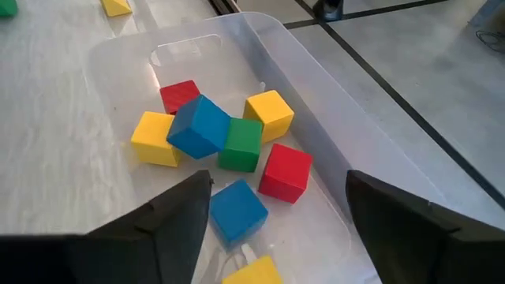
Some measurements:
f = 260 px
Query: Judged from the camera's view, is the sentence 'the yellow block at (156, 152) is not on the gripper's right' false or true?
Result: true
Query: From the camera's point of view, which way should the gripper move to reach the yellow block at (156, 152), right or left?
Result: left
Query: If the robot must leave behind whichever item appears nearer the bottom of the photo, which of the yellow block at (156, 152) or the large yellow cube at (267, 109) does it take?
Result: the large yellow cube
